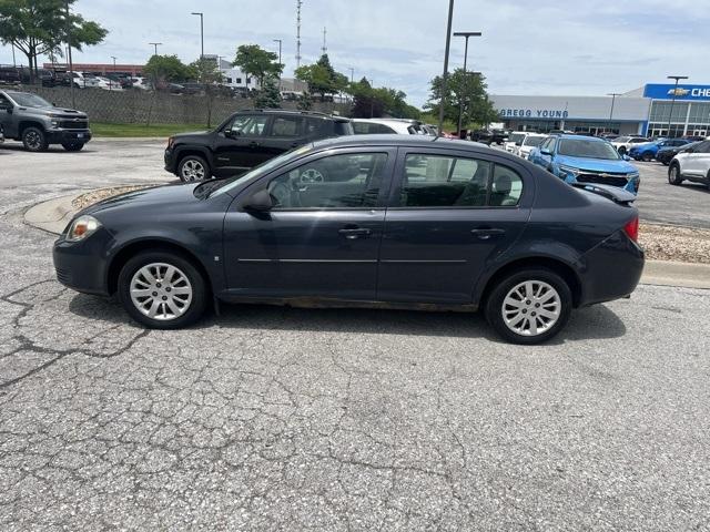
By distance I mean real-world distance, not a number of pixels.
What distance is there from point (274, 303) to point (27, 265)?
10.9ft

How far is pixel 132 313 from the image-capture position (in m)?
4.52

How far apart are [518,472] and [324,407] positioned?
1.20m

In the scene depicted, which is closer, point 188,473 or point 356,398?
point 188,473

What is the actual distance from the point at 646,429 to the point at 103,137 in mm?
28592

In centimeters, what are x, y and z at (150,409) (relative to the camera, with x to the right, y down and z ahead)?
(-123, 87, 333)

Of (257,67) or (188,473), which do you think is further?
(257,67)

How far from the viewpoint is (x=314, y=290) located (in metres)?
4.51

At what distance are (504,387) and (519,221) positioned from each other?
135 centimetres

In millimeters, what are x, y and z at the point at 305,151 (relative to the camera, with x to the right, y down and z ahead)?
(-412, -958, 4617)

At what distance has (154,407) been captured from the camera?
3.36 meters

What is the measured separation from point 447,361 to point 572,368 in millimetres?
953

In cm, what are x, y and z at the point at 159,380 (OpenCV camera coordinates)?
(-130, 76, 369)

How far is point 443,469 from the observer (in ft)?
9.52

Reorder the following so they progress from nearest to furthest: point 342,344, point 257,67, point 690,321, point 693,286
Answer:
1. point 342,344
2. point 690,321
3. point 693,286
4. point 257,67

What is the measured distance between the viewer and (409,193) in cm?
444

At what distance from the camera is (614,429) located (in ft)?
11.1

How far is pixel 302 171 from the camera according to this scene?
14.6ft

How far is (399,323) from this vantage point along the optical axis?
16.1ft

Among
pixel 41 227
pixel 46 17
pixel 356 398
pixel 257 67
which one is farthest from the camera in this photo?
pixel 257 67

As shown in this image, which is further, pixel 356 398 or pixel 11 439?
pixel 356 398

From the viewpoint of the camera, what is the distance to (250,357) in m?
4.08

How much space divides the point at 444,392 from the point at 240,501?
5.27 feet
